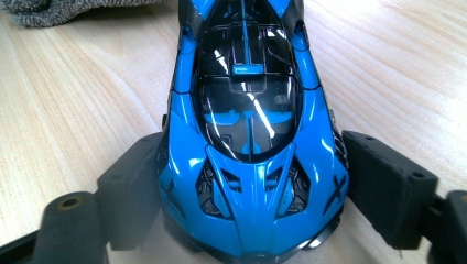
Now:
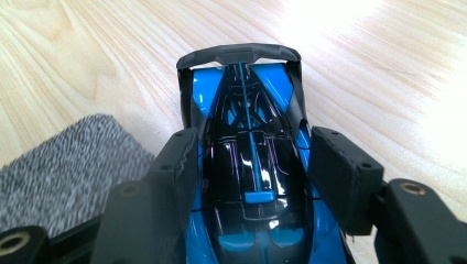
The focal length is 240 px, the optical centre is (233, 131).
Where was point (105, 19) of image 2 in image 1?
out of view
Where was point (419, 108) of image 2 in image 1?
[426, 43]
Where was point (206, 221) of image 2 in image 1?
[193, 103]
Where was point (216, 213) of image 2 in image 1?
[204, 95]
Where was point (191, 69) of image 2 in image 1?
out of view
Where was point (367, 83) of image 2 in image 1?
[373, 19]
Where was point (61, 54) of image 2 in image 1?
out of view
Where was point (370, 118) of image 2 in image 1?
[373, 49]
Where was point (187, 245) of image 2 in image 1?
[173, 124]
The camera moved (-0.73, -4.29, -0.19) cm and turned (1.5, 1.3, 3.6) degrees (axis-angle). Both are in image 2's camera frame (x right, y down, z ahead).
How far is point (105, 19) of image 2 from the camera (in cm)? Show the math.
In image 1: out of view, so can't triangulate
Estimated depth ≈ 20.8 cm
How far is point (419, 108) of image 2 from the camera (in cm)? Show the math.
In image 1: (426, 43)
Lens distortion: small
With the camera's turn undone = (426, 43) rotated by (-1.5, -1.3, -3.6) degrees = (410, 40)
Disparity in y = 40 - 108 = -68 px
Pixels from centre = 40 - 131 = -91 px
Depth = (focal length * move down - pixels from centre * move ahead) / disparity = (240 * (-4.29) - (-91) * (-0.19)) / (-68) = (-1029.6 - 17.29) / (-68) = -1046.89 / (-68) = 15.4 cm
